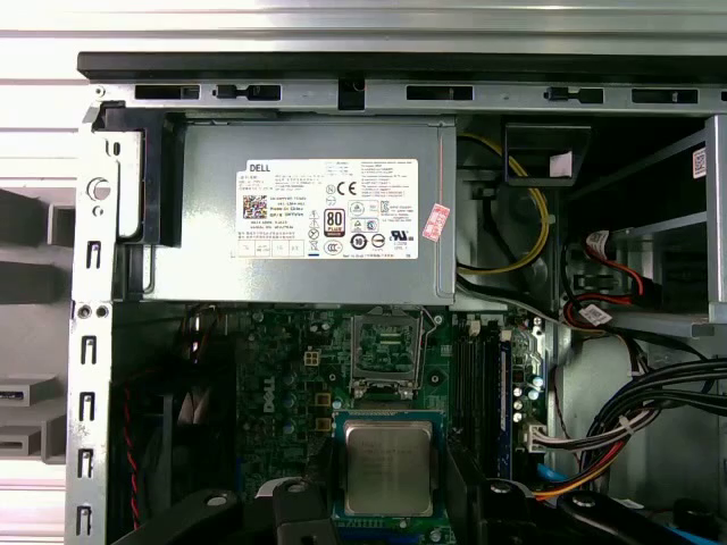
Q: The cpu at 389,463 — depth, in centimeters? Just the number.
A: 15.1
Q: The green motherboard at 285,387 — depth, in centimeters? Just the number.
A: 33.0
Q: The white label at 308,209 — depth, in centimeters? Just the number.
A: 19.1
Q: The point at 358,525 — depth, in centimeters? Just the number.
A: 15.2
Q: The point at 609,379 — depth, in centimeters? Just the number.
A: 33.7
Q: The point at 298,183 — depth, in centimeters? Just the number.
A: 19.2
